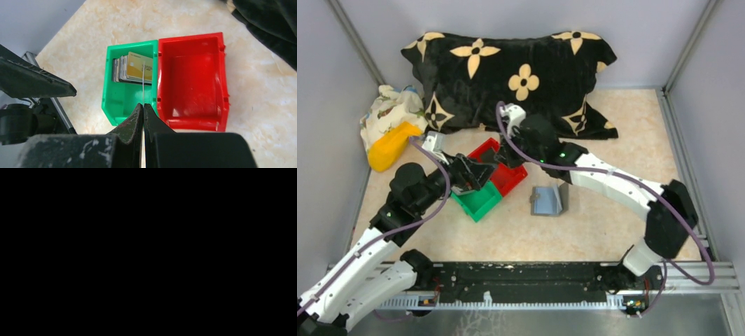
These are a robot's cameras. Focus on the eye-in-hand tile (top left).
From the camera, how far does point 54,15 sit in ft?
1.697

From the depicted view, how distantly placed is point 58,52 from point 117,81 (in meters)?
0.308

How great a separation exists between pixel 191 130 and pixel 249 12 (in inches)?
10.40

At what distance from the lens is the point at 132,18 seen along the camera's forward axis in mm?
435

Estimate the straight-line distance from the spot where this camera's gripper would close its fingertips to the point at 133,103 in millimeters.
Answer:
231

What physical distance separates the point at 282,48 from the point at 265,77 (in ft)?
0.200

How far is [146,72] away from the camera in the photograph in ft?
1.136

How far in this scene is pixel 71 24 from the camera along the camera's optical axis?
1.679 feet

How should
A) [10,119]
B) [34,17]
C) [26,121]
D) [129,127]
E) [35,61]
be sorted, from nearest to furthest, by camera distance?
1. [129,127]
2. [10,119]
3. [26,121]
4. [34,17]
5. [35,61]

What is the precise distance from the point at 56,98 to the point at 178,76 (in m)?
0.378

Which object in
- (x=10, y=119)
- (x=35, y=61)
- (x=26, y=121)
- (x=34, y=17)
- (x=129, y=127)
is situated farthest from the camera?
(x=35, y=61)

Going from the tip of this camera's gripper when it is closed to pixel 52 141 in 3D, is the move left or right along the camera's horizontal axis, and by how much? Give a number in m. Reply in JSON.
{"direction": "left", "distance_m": 0.017}

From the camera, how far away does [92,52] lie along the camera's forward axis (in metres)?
0.459

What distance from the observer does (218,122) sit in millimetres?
272

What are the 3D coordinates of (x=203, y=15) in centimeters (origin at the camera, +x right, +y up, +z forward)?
(13.5, 17.1, 36.9)

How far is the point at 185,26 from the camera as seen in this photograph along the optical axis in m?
0.378

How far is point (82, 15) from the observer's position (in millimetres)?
503

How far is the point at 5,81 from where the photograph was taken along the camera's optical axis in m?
0.126

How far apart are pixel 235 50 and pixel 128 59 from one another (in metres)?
0.234

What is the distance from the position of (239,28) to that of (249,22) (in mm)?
31

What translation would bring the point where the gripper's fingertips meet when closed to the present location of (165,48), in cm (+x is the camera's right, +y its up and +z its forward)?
(3.8, 9.6, 16.3)

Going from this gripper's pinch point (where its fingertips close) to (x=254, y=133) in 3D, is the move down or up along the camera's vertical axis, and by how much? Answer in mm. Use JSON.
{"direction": "down", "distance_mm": 73}

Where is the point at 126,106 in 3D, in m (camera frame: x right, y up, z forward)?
(-0.056, -0.055, 0.381)

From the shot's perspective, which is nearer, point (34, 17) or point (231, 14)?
point (231, 14)

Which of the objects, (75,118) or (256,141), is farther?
(75,118)

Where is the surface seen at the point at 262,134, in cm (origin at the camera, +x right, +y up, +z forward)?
(21.7, -9.3, 28.4)

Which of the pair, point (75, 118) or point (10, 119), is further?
point (75, 118)
